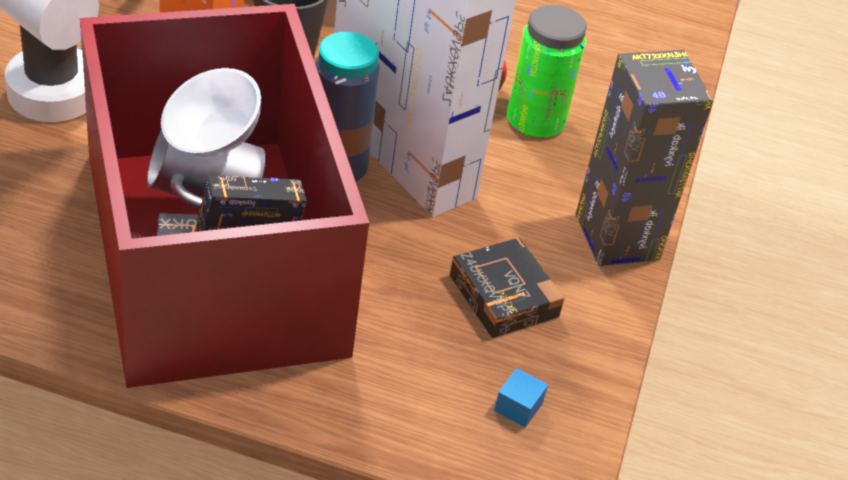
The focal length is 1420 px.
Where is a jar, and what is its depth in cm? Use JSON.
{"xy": [547, 71], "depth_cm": 144.5}
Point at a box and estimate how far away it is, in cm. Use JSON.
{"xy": [642, 155], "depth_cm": 128.8}
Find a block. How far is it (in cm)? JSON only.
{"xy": [520, 397], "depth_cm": 122.4}
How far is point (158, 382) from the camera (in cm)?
122.1
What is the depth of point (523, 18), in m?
1.666
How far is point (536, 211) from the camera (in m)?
1.433
